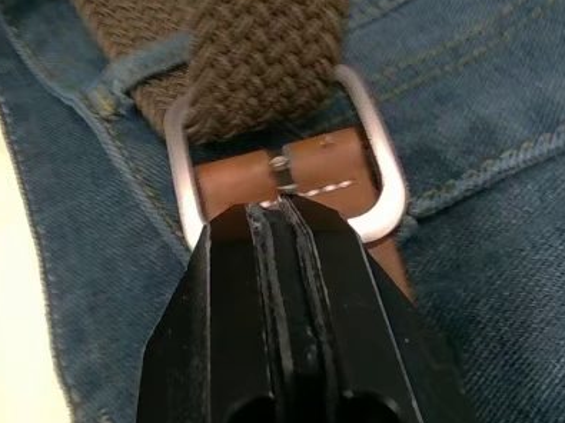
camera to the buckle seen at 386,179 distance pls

I'd say 104 mm.

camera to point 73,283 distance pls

I'd say 131 mm.

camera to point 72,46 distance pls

I'd say 186 mm.

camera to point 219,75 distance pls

I'd say 99 mm.

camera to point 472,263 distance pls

I'd say 112 mm.

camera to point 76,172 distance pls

I'd say 151 mm.

